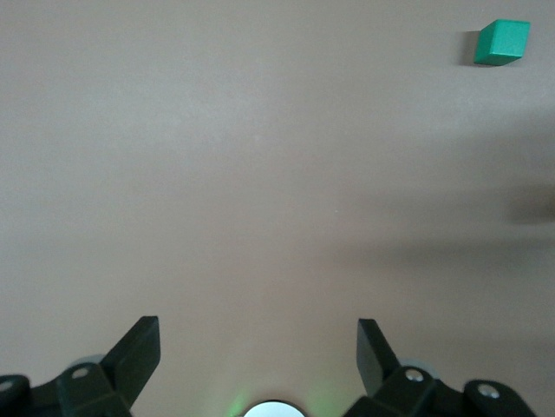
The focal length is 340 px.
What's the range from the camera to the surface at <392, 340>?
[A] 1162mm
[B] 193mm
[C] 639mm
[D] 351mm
[C]
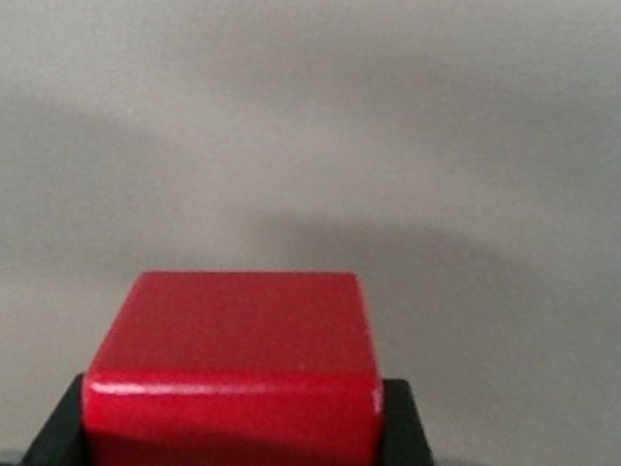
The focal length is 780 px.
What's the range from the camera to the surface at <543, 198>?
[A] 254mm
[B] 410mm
[A]
